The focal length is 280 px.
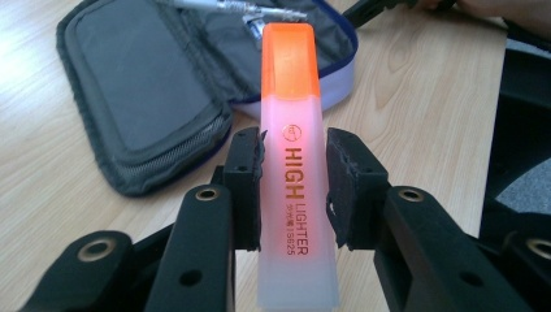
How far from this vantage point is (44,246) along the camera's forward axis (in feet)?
0.59

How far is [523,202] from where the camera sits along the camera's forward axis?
3.005 feet

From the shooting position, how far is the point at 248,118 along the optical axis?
9.66 inches

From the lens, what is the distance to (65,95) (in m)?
0.25

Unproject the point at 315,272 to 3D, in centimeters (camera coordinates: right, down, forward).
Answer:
(1.3, 3.7, 9.1)

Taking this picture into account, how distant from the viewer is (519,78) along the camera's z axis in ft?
1.03

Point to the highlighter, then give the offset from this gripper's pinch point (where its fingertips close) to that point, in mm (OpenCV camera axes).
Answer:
[295,189], offset (-3, 10, -11)

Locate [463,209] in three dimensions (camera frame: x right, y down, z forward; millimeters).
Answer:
(142, 41, 213)

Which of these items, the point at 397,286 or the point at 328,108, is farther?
the point at 328,108

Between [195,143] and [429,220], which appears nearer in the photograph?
[429,220]

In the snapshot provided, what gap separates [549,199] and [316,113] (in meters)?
1.20

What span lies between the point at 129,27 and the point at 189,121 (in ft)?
0.40

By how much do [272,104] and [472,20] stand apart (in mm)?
359

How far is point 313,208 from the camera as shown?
98 mm

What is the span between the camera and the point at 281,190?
0.10 metres

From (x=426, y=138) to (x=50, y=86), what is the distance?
33.8cm

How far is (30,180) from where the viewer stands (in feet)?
0.67

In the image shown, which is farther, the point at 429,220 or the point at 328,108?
the point at 328,108
